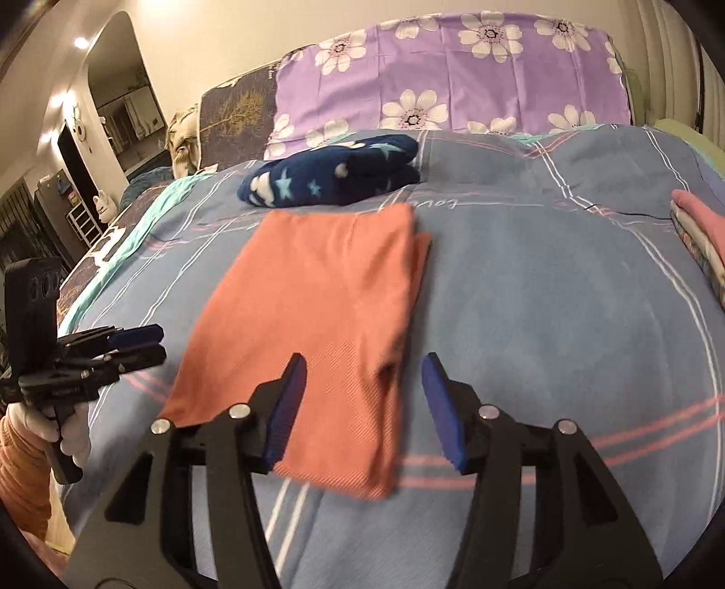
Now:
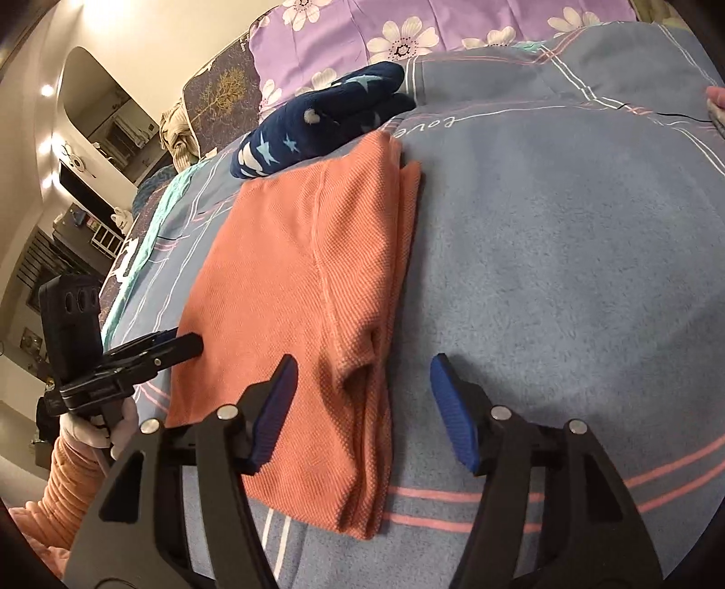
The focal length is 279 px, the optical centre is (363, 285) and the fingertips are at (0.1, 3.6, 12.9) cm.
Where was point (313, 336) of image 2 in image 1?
[345, 343]
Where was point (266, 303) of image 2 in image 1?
[294, 315]
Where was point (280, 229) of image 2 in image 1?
[311, 259]
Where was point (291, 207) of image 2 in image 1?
[322, 244]
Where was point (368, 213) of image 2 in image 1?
[395, 262]
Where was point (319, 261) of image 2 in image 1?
[351, 290]
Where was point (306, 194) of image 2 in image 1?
[336, 236]
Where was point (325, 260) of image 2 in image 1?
[357, 290]
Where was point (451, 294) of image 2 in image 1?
[447, 328]
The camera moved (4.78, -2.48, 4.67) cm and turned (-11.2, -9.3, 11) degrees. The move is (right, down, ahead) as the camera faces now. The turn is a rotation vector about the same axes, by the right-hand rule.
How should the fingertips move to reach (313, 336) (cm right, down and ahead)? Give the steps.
Same point in image 1: (345, 343)
Lens distortion: small
Corrected for the turn = (345, 343) rotated by (11.2, 9.3, -11) degrees = (396, 286)
Disparity in x = 396 - 313 = 83 px
Pixels from centre = 396 - 363 = 33 px
Depth = (focal length * move right - pixels from centre * move ahead) / disparity = (279 * 4.78 - 33 * 4.67) / 83 = (1333.62 - 154.11) / 83 = 1179.51 / 83 = 14.2 cm
Right of the camera = (x - centre x) * depth / focal length = (313 - 363) * 14.2 / 279 = -2.5 cm
Down from the camera = (y - centre y) * depth / focal length = (336 - 285) * 14.2 / 279 = 2.6 cm
From the fingertips = (right, down, depth) - fingertips = (-2.5, 2.6, 14.2) - (0.1, 3.6, 12.9) = (-2.6, -1.0, 1.3) cm
If I closed now, would that point be between the fingertips? maybe
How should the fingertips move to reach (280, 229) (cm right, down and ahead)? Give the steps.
Same point in image 1: (311, 259)
Lens distortion: small
Corrected for the turn = (311, 259) rotated by (11.2, 9.3, -11) degrees = (346, 210)
Disparity in x = 346 - 280 = 66 px
Pixels from centre = 346 - 363 = -17 px
Depth = (focal length * move right - pixels from centre * move ahead) / disparity = (279 * 4.78 - (-17) * 4.67) / 66 = (1333.62 - (-79.39)) / 66 = 1413.01 / 66 = 21.4 cm
Right of the camera ≈ -6.7 cm
Down from the camera ≈ -4.5 cm
From the fingertips = (right, down, depth) - fingertips = (-6.7, -4.5, 21.4) - (0.1, 3.6, 12.9) = (-6.8, -8.1, 8.5) cm
If I closed now, would that point be between the fingertips? no
